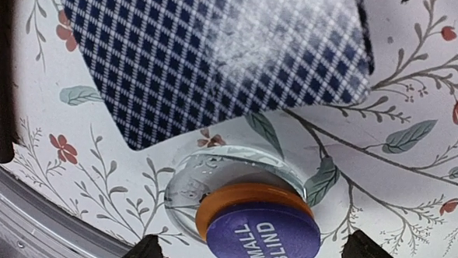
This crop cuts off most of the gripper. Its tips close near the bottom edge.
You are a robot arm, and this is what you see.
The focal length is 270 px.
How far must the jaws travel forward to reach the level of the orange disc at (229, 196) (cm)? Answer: That'd be 1.0 cm.
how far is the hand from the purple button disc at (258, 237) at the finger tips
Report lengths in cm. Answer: It's 0.5 cm.
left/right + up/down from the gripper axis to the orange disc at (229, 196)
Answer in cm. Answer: It's 0.9 cm to the left and 2.0 cm up in the gripper's frame.
